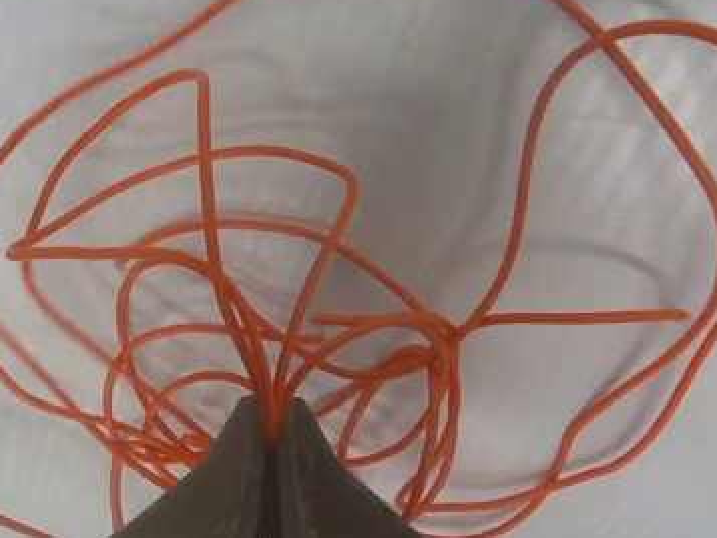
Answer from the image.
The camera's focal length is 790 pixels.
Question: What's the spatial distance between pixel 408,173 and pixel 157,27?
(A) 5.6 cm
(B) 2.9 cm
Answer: A

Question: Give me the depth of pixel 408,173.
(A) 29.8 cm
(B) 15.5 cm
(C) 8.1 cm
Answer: B

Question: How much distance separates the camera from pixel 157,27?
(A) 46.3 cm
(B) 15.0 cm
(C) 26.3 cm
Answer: B

